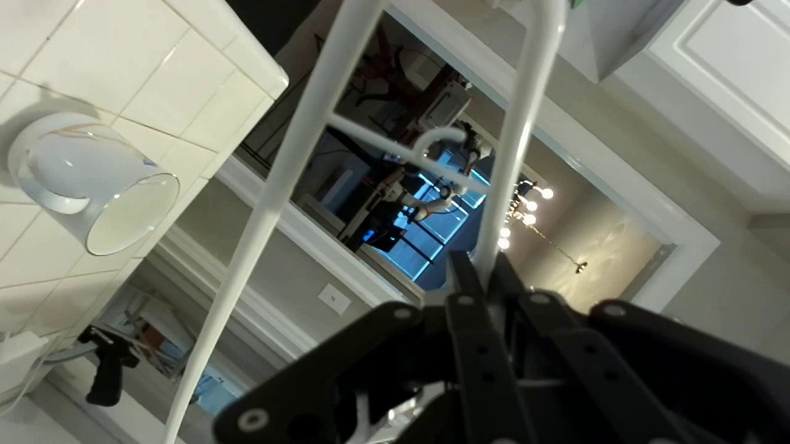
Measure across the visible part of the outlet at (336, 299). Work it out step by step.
Real span ≈ 11.4 cm
Opposite edges: (323, 289), (346, 308)
Span in pixels = √((346 − 323)² + (308 − 289)²) = 30 px
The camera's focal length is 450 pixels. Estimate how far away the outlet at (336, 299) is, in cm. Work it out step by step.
Distance from the camera = focal length × real span ÷ span in pixels = 450 × 11.4 ÷ 30 = 171.0 cm
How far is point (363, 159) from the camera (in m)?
4.064
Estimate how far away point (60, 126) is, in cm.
36.4
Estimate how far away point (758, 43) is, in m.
1.368
